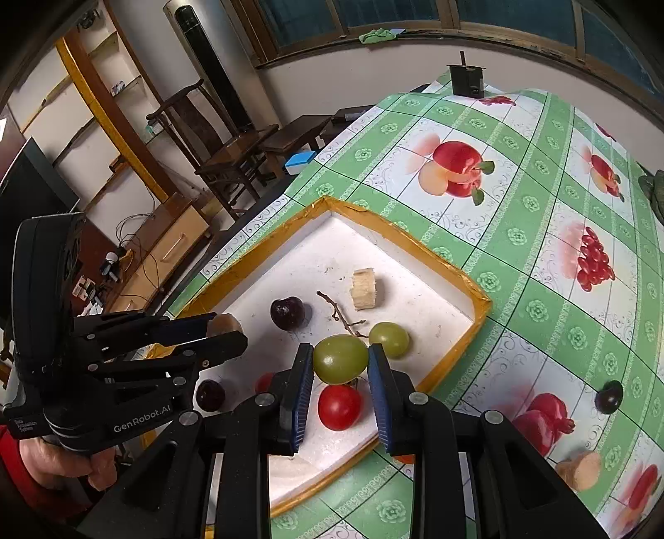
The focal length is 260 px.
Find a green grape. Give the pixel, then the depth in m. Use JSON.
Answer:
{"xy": [340, 359], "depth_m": 0.112}

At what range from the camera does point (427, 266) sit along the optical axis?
0.185 metres

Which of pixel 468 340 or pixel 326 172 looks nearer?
pixel 468 340

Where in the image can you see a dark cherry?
(609,397)

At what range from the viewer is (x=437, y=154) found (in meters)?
0.251

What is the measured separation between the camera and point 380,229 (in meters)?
0.206

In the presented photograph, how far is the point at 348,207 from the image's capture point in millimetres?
221

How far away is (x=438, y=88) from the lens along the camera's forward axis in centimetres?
34.4

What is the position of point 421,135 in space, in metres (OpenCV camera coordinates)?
(0.101, -0.183, 0.263)

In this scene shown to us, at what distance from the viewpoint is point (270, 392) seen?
0.085m

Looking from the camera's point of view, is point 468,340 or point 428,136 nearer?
point 468,340

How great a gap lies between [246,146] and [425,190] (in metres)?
1.345

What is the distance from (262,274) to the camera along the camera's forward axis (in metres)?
0.254

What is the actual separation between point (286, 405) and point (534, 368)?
18.4 centimetres

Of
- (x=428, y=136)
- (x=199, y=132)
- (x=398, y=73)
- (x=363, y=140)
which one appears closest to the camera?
(x=428, y=136)

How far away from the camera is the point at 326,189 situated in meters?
0.283

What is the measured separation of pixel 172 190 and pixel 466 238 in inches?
79.00

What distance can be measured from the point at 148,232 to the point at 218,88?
1074mm

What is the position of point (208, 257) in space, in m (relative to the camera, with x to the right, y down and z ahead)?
(-0.175, -0.038, 0.311)
